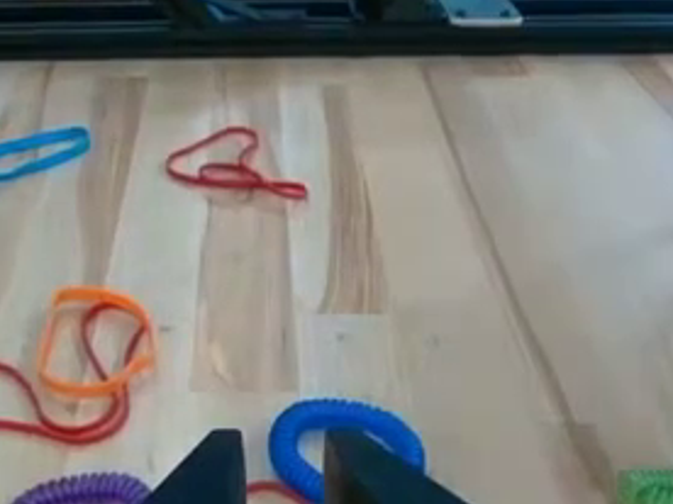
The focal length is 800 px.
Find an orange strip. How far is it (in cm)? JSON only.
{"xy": [76, 293], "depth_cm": 36.0}
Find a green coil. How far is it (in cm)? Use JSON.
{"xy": [657, 493], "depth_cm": 27.2}
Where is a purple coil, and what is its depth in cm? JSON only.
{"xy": [84, 490], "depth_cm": 27.9}
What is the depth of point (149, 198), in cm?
42.5
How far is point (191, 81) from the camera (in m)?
0.533
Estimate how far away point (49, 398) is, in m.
0.315
